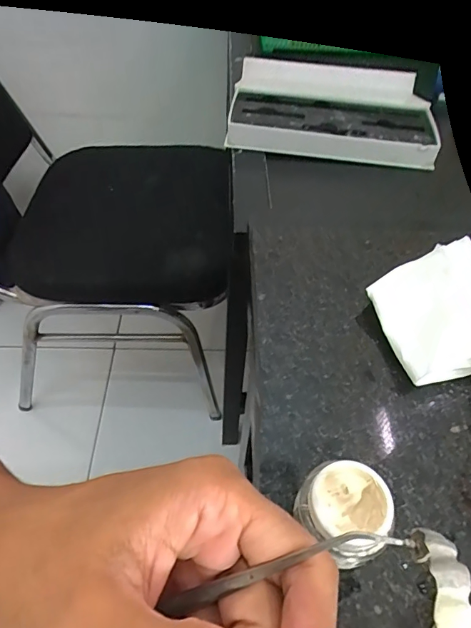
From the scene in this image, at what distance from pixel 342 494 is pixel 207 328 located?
3.123 feet

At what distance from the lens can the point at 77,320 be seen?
73.6cm

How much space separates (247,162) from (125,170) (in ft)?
1.543

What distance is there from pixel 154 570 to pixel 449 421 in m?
0.136

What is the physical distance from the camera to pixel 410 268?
8.47 inches

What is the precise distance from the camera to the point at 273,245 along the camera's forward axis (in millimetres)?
258

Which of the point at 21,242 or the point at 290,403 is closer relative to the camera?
the point at 290,403

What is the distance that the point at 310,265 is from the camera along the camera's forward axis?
247mm

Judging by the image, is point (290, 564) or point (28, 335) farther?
point (28, 335)

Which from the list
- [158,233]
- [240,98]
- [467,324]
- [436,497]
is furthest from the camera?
[158,233]

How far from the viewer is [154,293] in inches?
26.97

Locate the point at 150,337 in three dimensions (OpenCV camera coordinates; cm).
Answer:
(-15.1, 4.3, 77.9)

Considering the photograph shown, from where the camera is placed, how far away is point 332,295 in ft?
0.772

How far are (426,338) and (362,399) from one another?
40 mm

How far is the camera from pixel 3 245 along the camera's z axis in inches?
41.31

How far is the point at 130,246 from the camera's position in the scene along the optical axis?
1103mm

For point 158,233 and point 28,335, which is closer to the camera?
point 28,335

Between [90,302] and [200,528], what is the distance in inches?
24.10

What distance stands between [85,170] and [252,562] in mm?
873

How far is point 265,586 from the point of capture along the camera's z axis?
0.137 meters

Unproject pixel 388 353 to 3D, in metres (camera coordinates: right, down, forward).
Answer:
(0.074, 0.019, 0.211)

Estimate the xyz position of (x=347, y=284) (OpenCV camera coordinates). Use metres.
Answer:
(0.062, -0.016, 0.242)

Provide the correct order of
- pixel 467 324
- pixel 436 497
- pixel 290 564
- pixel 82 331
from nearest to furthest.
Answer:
pixel 290 564
pixel 436 497
pixel 467 324
pixel 82 331
